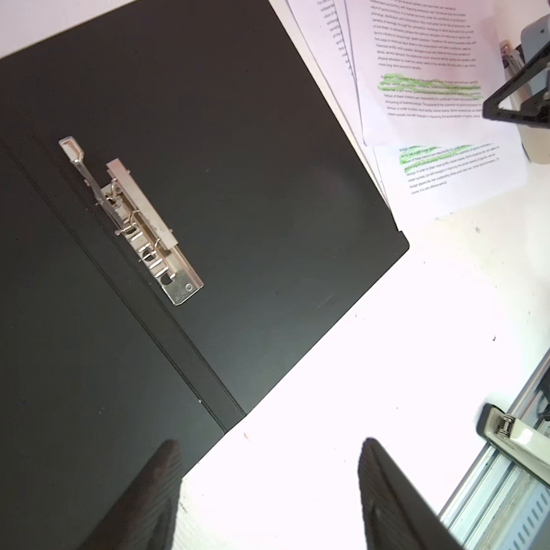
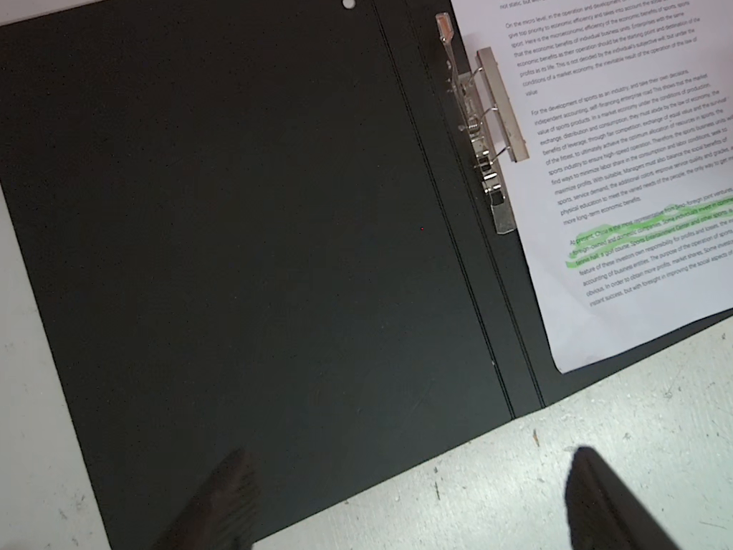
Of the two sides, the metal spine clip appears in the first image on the left.
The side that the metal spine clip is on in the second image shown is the right.
